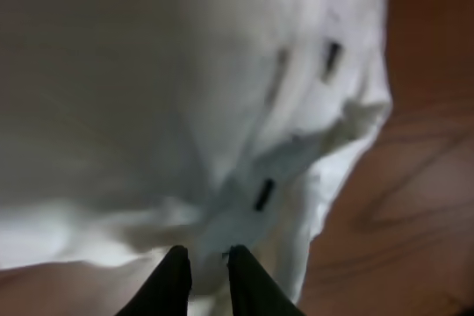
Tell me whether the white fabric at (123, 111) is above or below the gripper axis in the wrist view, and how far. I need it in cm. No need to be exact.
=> 3 centimetres up
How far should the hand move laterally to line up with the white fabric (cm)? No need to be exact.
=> 4 centimetres left
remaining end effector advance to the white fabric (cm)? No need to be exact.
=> 7 centimetres
